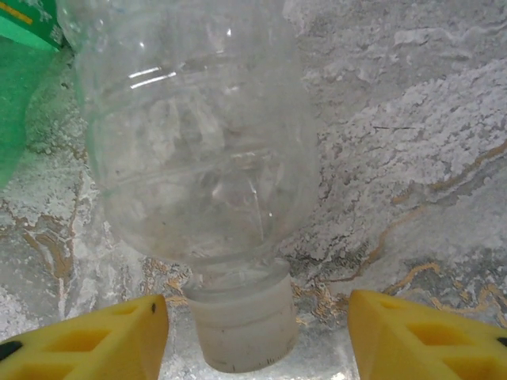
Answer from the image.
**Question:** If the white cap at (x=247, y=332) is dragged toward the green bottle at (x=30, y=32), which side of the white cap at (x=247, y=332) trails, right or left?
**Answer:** Right.

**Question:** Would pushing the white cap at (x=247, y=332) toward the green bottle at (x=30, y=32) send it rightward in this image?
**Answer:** No.

